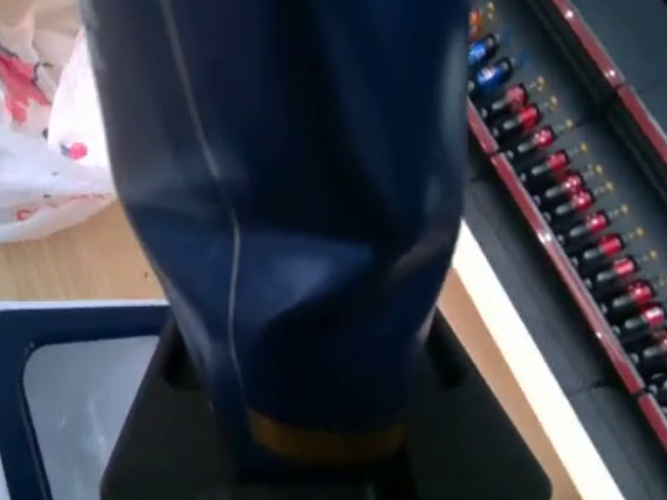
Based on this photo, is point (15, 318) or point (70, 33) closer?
point (15, 318)

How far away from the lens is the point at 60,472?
0.452 ft

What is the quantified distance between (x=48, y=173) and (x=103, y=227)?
0.083 m

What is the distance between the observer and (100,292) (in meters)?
0.274

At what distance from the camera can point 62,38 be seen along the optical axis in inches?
13.11

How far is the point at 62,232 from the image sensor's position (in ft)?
0.886

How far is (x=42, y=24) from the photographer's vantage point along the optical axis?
33.0 centimetres

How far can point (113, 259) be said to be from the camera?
29.9cm

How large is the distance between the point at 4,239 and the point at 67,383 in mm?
98

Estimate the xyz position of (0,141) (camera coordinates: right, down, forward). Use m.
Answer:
(-0.137, -0.045, 0.206)

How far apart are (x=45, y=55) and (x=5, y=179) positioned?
0.521 feet

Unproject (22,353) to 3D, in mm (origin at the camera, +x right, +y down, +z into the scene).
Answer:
(-88, 30, 143)

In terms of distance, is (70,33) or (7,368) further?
(70,33)

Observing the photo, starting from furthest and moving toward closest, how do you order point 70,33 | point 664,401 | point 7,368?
1. point 664,401
2. point 70,33
3. point 7,368

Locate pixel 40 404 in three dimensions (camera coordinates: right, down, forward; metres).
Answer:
(-0.082, 0.044, 0.142)

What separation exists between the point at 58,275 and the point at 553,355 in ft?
5.580

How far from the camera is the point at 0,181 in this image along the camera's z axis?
0.205m

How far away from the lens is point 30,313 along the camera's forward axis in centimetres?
15.2

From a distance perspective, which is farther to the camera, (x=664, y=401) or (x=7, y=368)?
(x=664, y=401)

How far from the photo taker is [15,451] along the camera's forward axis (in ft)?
0.418

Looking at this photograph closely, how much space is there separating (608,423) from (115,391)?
170.6 cm

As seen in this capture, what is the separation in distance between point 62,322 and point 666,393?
5.463 ft

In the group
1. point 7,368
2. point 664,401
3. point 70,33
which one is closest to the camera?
point 7,368
